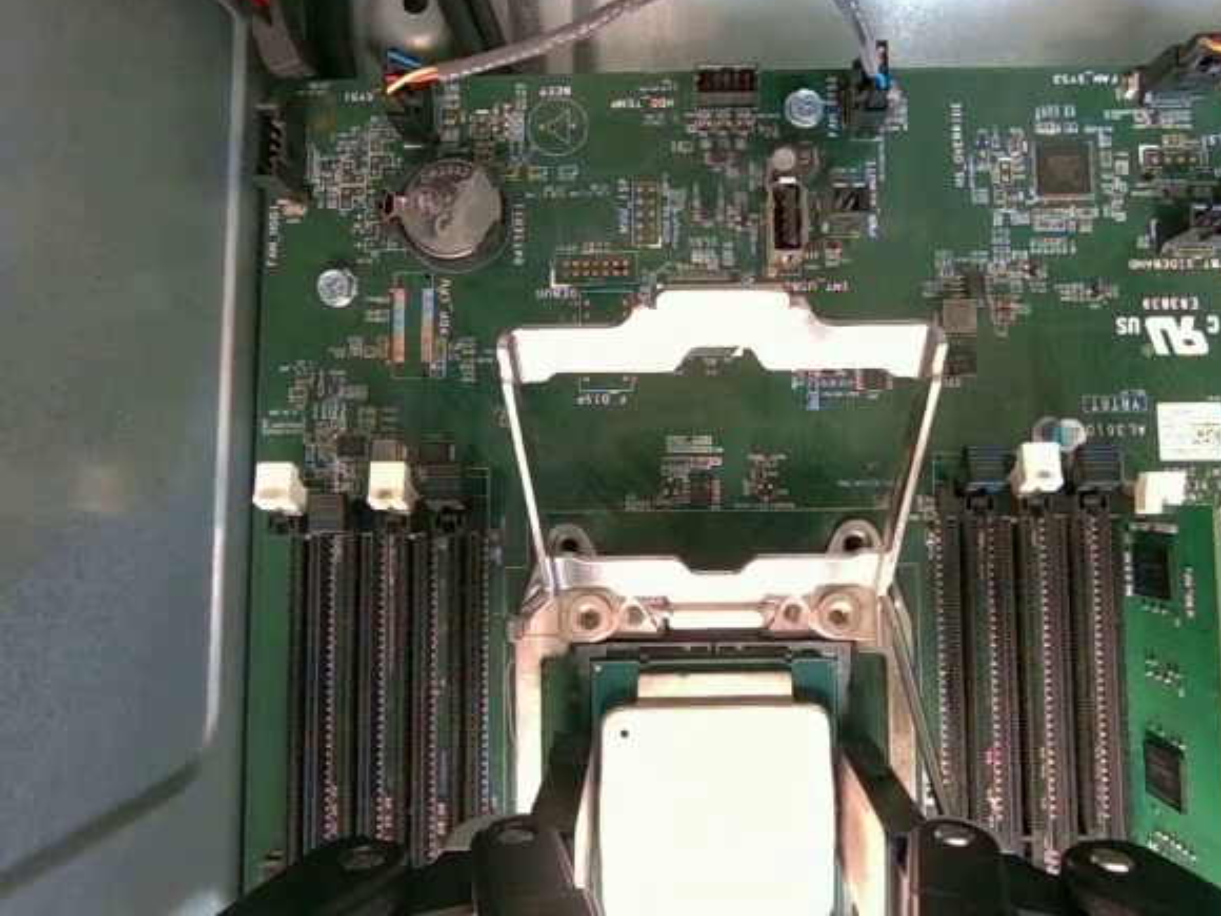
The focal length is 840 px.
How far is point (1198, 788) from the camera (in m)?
0.13
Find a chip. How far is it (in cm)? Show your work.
Pixel: (1064, 177)
Edge pixels: (1064, 142), (1064, 198)
Size in pixels = 198 − 142 = 56 px
Real size ≈ 1.2 cm
Depth = focal length × real size / size in pixels = 840 × 1.2 / 56 = 18.0 cm
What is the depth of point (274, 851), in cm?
15.7
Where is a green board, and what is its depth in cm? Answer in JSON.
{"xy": [723, 462], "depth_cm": 16.3}
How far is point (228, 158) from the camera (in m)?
0.16
